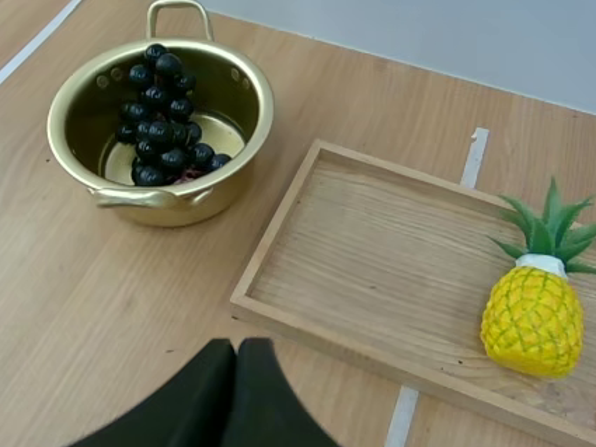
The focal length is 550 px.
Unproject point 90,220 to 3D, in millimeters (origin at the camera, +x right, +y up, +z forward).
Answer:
(-165, 2, 435)

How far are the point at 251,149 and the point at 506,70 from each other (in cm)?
27.3

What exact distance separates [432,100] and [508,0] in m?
0.106

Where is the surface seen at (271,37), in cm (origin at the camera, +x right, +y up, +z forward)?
(-2.8, 19.3, 56.1)

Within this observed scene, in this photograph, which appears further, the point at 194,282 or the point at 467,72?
the point at 467,72

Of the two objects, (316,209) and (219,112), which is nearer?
(316,209)

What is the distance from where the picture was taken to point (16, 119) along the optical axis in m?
0.495

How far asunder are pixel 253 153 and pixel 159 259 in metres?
0.113

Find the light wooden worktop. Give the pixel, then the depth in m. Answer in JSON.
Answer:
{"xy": [18, 296], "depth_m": 0.398}

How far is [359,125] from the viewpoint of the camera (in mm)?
494

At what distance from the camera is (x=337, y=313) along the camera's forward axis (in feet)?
1.264

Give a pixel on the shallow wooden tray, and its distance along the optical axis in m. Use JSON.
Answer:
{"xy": [382, 268], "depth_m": 0.405}

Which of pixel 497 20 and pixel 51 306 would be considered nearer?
pixel 51 306

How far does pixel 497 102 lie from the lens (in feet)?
1.674

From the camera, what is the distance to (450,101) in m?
0.512

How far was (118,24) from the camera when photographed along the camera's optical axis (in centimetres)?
57.0

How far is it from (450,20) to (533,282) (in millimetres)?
265

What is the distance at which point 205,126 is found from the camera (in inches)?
18.99

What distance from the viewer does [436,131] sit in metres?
0.492
